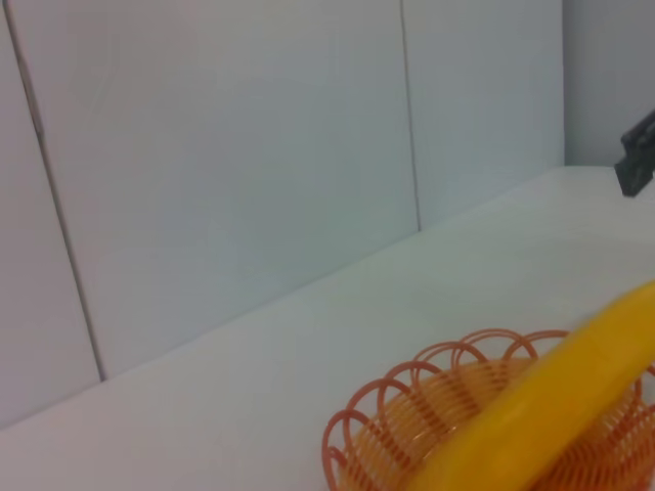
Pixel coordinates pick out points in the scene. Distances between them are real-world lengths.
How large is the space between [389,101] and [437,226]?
0.553 ft

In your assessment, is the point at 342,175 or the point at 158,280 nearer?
the point at 158,280

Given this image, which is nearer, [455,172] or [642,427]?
[642,427]

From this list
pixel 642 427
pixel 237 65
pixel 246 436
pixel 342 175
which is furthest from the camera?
pixel 342 175

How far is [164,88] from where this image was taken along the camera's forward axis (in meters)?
0.461

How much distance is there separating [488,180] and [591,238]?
20.7 cm

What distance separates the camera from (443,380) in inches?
13.16

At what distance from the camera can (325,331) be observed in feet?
1.645

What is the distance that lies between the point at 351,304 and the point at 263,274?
0.273ft

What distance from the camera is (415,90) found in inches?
26.57

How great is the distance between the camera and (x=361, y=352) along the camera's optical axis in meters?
0.459

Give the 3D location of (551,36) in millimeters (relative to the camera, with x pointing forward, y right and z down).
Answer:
(880, 322, -297)

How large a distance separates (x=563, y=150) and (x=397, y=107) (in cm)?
41.9

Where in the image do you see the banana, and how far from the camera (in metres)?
(553, 410), 0.274 metres

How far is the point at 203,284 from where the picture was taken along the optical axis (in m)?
0.512

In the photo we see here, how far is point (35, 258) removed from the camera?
41.4 cm

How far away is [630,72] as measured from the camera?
0.882 m

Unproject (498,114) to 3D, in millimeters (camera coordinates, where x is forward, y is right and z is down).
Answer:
(808, 230, -174)
